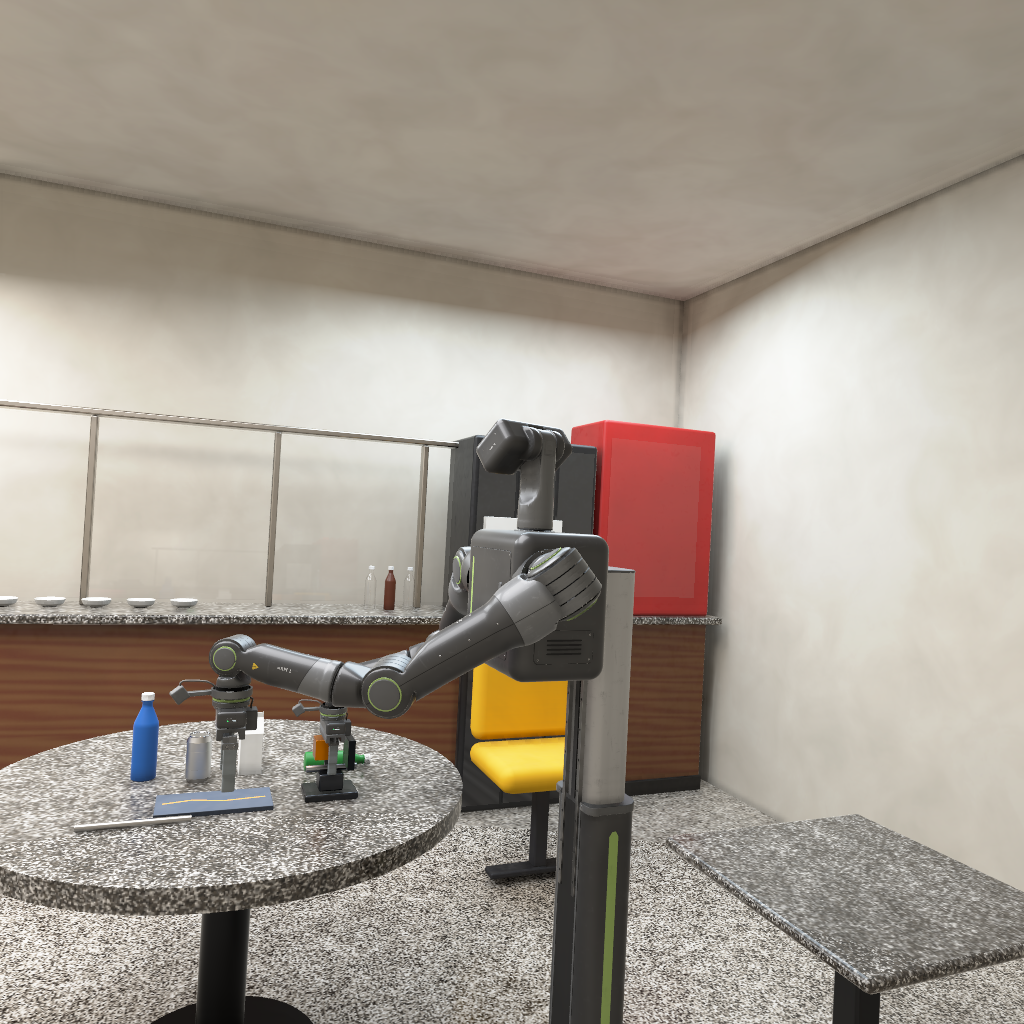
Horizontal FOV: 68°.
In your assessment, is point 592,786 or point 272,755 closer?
point 592,786

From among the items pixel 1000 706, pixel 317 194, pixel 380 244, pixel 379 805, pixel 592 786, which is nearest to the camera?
pixel 592 786

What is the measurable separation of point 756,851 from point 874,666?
1744 mm

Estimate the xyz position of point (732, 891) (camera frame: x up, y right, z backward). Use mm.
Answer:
(-900, 523, -1808)

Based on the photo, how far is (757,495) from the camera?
13.866 ft

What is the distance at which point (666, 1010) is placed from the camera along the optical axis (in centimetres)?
232.7

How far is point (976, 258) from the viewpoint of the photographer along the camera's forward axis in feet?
10.104

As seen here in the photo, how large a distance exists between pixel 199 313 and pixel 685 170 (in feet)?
8.107

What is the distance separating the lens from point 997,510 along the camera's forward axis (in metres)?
2.939

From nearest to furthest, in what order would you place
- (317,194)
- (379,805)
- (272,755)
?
(379,805), (272,755), (317,194)

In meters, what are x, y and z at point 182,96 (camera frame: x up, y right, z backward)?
(1.545, -1.225, -2.834)

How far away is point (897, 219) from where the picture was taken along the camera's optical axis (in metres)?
3.452

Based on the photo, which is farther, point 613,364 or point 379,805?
point 613,364

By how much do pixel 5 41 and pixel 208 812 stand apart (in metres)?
2.601

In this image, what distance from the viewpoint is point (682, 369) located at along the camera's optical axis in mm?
4973

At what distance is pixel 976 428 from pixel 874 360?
2.089 feet

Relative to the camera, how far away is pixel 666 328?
16.240ft

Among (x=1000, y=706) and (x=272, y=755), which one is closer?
(x=272, y=755)

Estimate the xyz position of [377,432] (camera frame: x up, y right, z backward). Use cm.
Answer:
(44.3, -75.0, -425.1)

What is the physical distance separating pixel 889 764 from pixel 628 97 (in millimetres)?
2919

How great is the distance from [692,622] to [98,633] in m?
2.951

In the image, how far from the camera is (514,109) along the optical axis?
280.1 centimetres

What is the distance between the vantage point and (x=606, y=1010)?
147.6 cm
